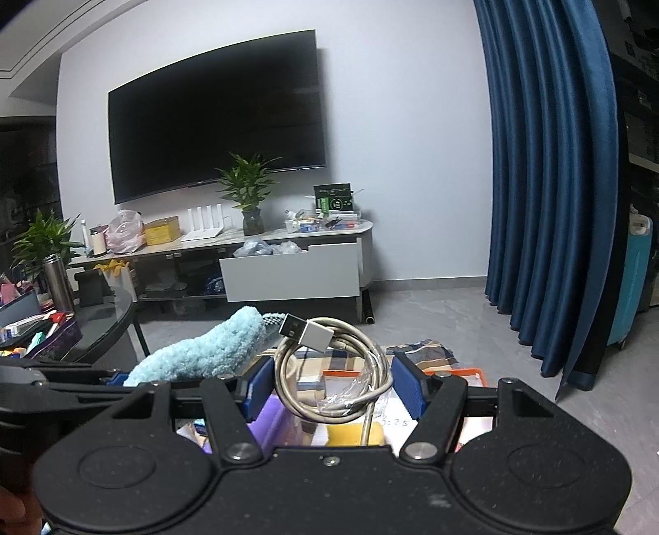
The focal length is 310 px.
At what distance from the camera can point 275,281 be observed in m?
1.31

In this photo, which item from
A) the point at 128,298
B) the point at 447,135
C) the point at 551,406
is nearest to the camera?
the point at 551,406

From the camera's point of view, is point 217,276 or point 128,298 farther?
point 217,276

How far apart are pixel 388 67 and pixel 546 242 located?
3.937ft

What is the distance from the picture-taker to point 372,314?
4.948ft

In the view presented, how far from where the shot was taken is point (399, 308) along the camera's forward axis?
1590mm

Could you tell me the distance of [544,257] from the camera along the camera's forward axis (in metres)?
0.96

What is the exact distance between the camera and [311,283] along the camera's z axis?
1.30m

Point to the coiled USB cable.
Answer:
[334, 366]

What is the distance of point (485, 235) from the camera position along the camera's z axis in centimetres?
162.1

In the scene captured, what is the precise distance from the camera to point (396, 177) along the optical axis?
1.55 metres

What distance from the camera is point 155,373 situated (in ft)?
0.50

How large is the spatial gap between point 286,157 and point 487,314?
1.32m

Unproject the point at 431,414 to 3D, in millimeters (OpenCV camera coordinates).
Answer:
(26, 32, 71)

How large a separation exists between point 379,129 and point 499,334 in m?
1.20

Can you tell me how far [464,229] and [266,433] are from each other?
1.67m

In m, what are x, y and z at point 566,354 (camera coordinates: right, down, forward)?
(0.867, 0.241, 0.862)

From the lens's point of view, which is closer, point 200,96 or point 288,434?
point 288,434
